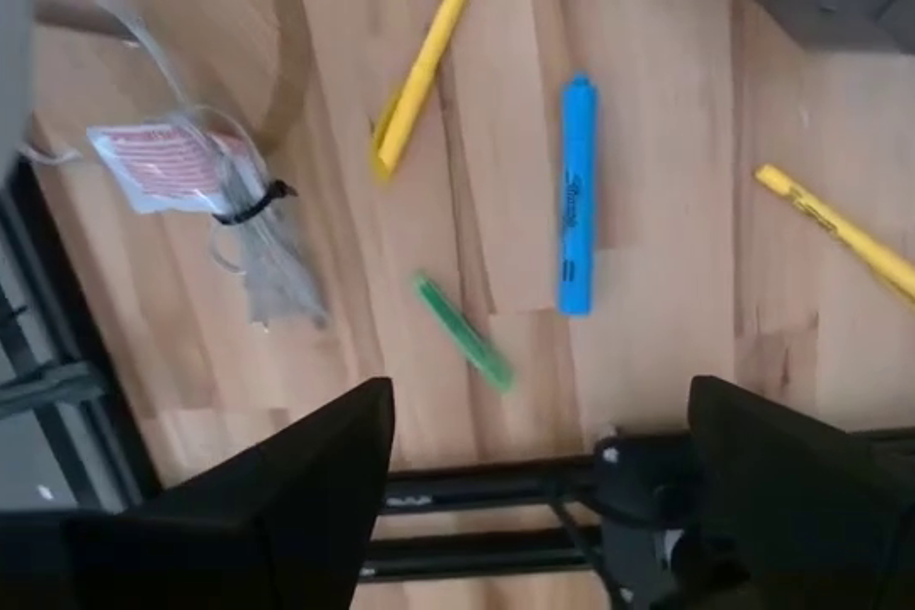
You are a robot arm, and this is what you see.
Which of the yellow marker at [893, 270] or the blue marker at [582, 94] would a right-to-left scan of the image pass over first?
the yellow marker

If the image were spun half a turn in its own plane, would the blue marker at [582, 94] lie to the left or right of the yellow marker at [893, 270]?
right

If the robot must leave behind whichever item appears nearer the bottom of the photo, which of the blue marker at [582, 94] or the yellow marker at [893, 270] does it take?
the blue marker

